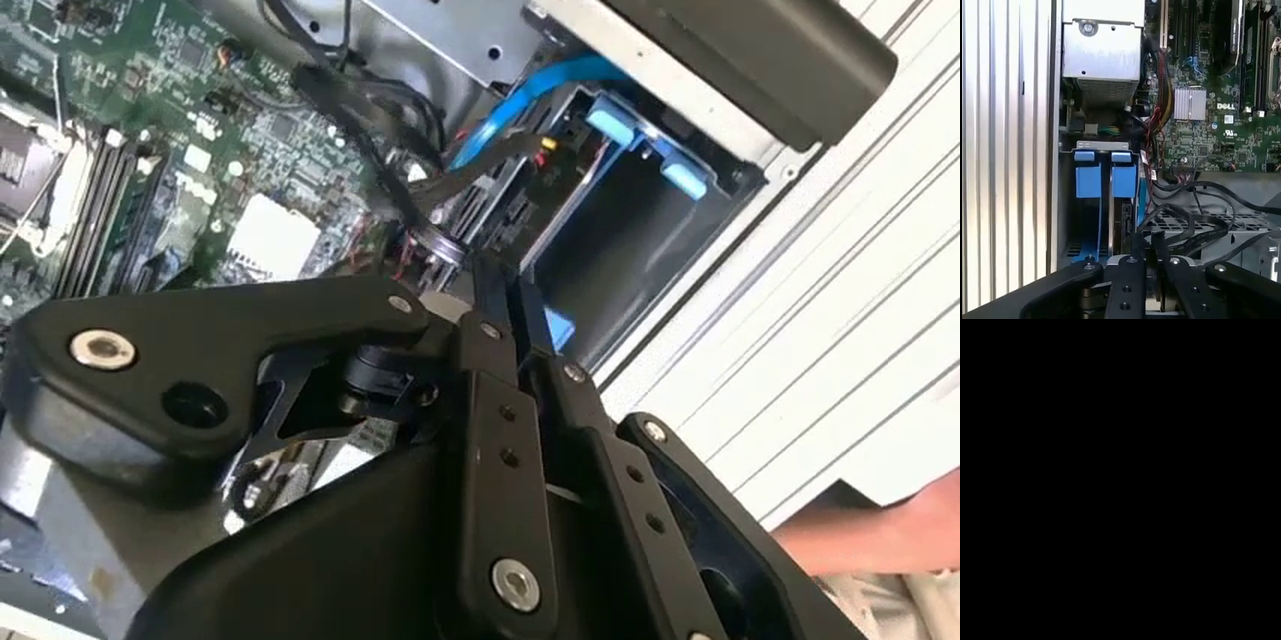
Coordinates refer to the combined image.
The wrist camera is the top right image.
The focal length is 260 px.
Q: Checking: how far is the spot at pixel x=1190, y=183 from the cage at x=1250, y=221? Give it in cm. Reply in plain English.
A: The 3D distance between the spot at pixel x=1190, y=183 and the cage at x=1250, y=221 comes to 9.1 centimetres.
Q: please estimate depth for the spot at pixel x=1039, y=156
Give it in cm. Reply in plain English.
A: The spot at pixel x=1039, y=156 lies at roughly 36.7 centimetres from the camera.
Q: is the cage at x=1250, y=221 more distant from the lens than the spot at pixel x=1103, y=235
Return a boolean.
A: true
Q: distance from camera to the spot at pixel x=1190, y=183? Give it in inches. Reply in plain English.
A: The camera is separated from the spot at pixel x=1190, y=183 by 14.4 inches.
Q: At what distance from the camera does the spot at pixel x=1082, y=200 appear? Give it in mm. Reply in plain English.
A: The spot at pixel x=1082, y=200 appears at a camera distance of 358 millimetres.
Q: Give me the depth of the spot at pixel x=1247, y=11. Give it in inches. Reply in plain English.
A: The spot at pixel x=1247, y=11 is at a depth of 13.9 inches.
